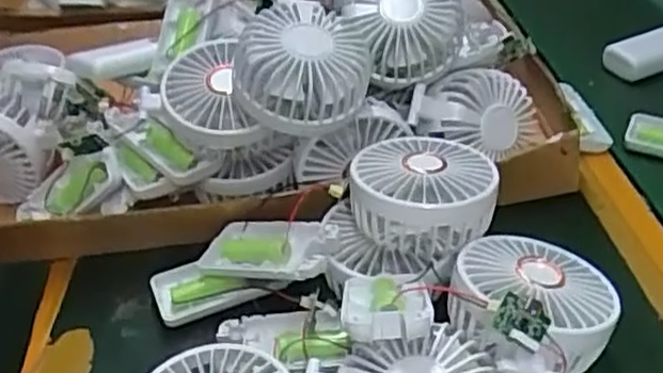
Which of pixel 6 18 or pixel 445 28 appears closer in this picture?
pixel 445 28

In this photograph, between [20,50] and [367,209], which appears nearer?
[367,209]

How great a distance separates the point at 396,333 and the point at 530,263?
9.6cm

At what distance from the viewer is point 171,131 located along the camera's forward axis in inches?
20.24

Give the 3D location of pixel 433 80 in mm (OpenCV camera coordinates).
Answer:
(73, -76, 518)

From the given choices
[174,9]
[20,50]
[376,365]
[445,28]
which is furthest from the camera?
[20,50]

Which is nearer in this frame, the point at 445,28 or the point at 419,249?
the point at 419,249

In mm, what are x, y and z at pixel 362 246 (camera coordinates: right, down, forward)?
(19, 37, 445)

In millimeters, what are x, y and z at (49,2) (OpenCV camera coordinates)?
(-336, -219, 858)

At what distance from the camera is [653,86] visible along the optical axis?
71.2 centimetres

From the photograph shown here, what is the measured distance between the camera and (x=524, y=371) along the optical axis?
1.142ft

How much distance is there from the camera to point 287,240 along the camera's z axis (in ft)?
1.491

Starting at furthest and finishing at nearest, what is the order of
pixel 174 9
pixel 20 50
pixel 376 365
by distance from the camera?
pixel 20 50 > pixel 174 9 > pixel 376 365

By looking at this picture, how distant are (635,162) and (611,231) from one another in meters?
0.105

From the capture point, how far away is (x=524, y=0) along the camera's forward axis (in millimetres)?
1037

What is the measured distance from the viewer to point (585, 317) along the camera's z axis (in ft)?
1.207

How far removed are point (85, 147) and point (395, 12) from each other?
0.235m

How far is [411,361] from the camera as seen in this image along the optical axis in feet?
1.194

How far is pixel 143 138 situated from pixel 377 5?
0.197 m

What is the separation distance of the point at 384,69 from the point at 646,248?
0.220 metres

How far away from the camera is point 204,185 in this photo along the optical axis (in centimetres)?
52.1

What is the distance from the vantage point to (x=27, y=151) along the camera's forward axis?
21.30 inches

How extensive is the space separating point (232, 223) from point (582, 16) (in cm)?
74.8
